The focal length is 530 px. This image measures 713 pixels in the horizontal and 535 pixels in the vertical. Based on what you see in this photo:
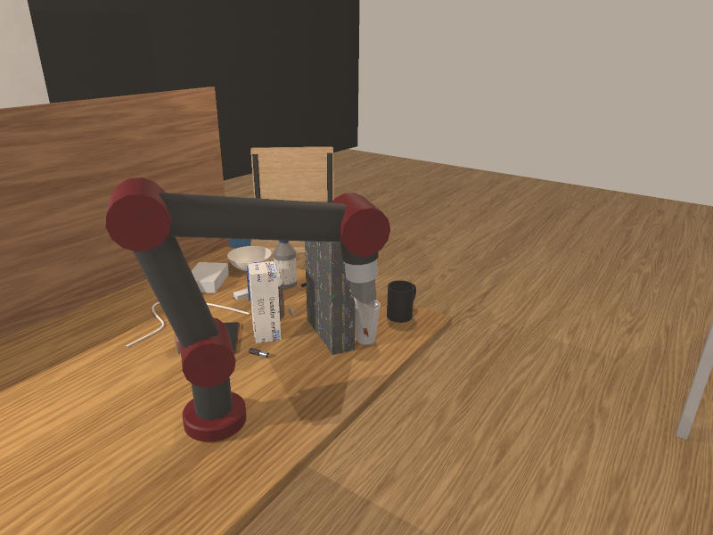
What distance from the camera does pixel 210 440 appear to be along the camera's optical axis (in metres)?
1.03

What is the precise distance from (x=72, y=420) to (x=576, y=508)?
1.52 m

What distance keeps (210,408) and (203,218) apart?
385 millimetres

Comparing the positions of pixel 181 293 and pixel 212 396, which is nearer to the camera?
pixel 181 293

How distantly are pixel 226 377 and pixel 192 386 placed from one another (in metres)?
0.08

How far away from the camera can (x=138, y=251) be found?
872mm

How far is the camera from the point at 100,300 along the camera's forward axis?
155.2 centimetres

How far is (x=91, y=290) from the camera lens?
5.041 ft

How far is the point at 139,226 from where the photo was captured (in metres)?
0.83

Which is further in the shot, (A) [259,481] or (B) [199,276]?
(B) [199,276]

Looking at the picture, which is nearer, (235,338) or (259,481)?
(259,481)

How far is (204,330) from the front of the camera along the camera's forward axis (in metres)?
0.96

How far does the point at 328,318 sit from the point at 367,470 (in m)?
0.83

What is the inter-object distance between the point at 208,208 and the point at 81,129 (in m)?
0.75

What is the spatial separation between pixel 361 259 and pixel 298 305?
0.57 meters

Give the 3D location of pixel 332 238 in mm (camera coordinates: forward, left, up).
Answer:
(980, 44, 53)

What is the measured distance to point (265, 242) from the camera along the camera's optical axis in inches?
101.60

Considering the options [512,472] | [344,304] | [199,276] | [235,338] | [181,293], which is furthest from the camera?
[512,472]

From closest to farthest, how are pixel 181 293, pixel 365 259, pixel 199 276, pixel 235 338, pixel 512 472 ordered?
pixel 181 293 → pixel 365 259 → pixel 235 338 → pixel 199 276 → pixel 512 472

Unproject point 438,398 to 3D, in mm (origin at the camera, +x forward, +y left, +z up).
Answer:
(2236, -343, -549)

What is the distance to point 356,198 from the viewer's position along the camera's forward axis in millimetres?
1009

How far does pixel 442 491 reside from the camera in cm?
178.6

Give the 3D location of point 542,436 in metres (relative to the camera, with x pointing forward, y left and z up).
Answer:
(2.034, -0.711, -0.646)
